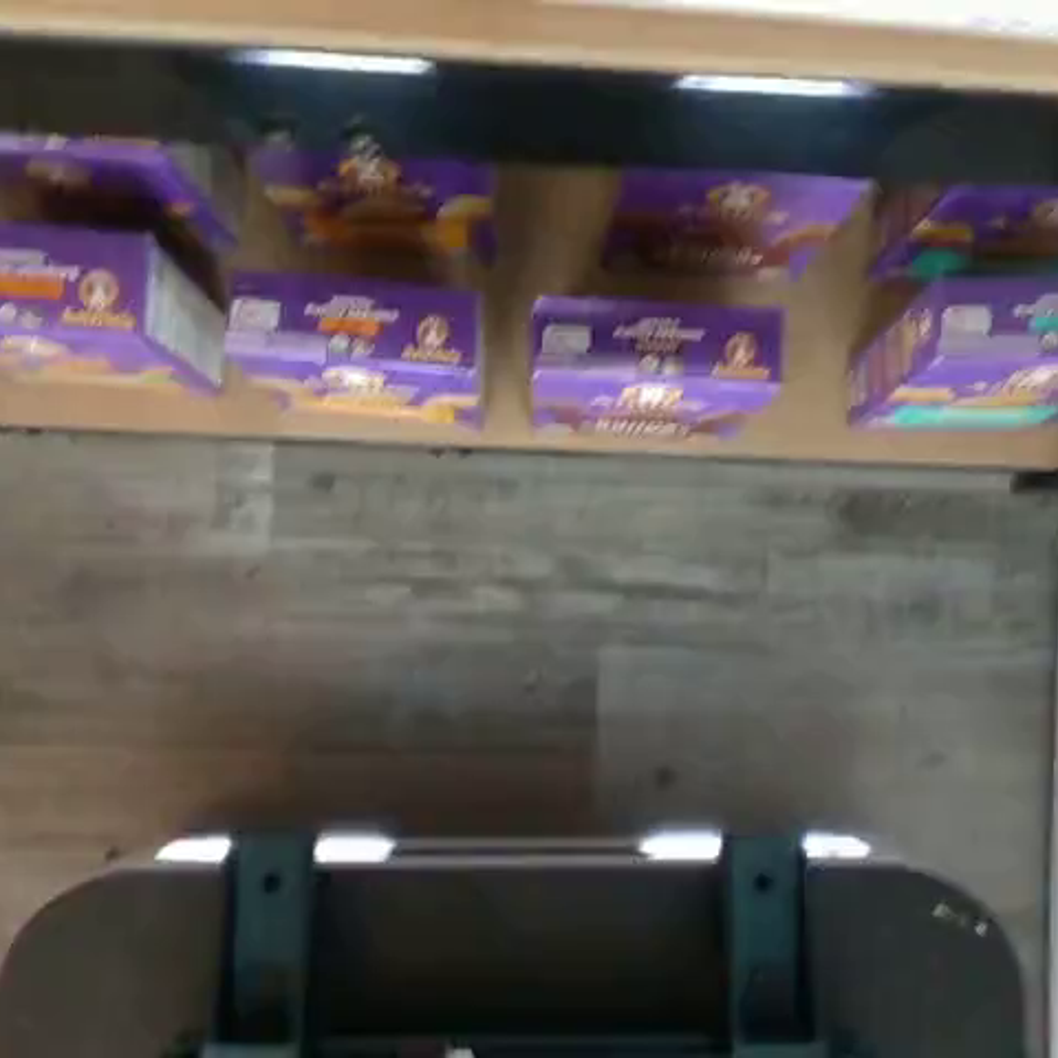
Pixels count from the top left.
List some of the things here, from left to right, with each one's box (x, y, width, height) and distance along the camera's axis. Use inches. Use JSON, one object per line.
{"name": "purple snack box", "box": [227, 273, 254, 155], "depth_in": 28.6}
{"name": "purple snack box", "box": [251, 137, 243, 123], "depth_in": 32.1}
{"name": "purple snack box", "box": [531, 298, 251, 141], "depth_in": 28.8}
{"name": "purple snack box", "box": [604, 170, 267, 108], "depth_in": 32.6}

